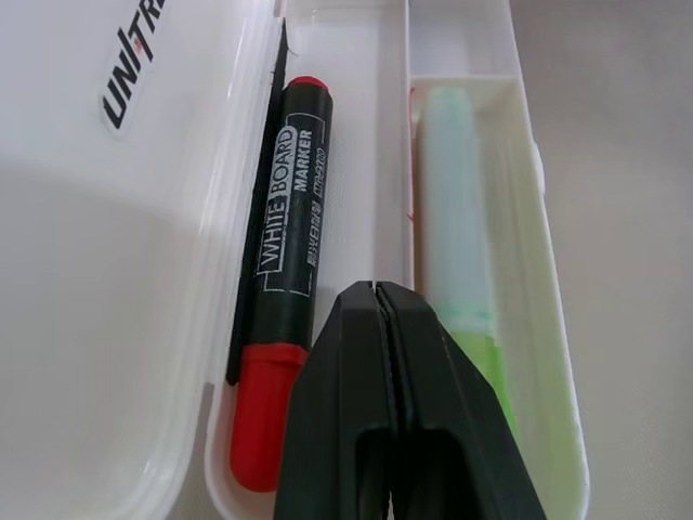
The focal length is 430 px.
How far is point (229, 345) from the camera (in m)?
0.11
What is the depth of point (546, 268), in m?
0.12
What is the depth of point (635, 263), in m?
0.13
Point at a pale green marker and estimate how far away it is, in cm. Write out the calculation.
Location: (453, 219)
Edges: (423, 266), (487, 258)
Span in the image = √((487 - 423)² + (266 - 258)²) = 64 px
Real span ≈ 1.8 cm
Distance from the camera = focal length · real span / span in the image = 430 · 1.8 / 64 = 12.1 cm
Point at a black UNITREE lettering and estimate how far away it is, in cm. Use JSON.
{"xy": [135, 38], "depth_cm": 9.2}
